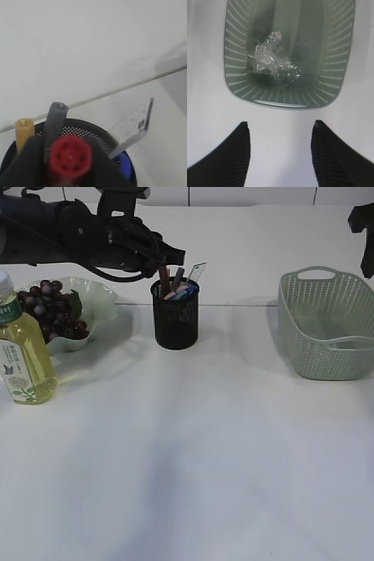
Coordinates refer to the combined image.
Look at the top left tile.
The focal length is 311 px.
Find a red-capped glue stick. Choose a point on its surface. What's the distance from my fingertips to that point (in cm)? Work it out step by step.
Where the fingertips would meet: pixel (62, 159), depth ≈ 12.0 cm
Red-capped glue stick: pixel (69, 156), depth ≈ 9.2 cm
Forward = object depth - fingertip depth = 9.2 - 12.0 = -2.8 cm
Right of the fingertips ≈ 0.2 cm
Down from the fingertips ≈ -0.8 cm
Total distance = sqrt(forward^2 + right^2 + down^2) = sqrt((-2.8)^2 + 0.2^2 + (-0.8)^2) = 2.9 cm
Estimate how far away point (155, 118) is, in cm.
34.6
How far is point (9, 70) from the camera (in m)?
0.383
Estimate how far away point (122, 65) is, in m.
0.397
